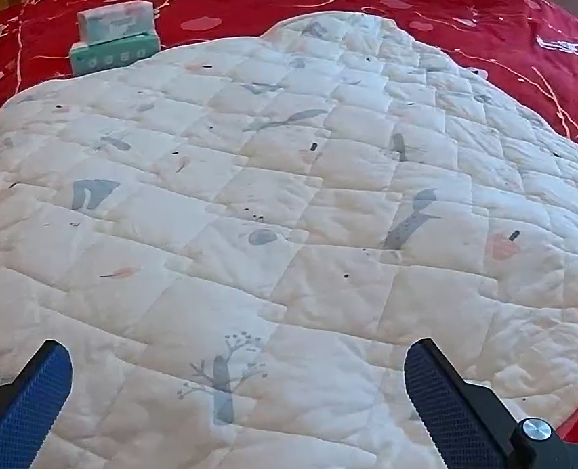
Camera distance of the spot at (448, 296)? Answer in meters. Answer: approximately 0.277 m
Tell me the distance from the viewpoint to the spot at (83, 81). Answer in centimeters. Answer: approximately 53.5 cm
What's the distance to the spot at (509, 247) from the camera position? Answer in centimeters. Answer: approximately 29.8 cm
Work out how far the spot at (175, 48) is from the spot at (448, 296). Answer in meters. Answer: approximately 0.585 m
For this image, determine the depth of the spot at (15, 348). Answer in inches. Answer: approximately 9.0 in
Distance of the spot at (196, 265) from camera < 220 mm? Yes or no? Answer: no
